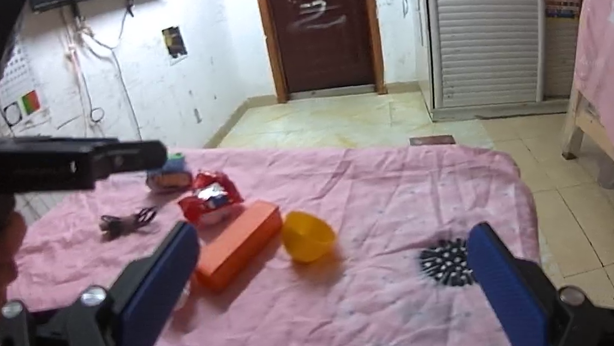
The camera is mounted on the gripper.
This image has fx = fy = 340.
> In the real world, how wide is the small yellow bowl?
41 mm.
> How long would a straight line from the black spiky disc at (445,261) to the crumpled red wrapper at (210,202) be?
212 mm.
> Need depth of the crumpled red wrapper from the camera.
296 mm.
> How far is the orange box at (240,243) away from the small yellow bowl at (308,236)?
54 mm.
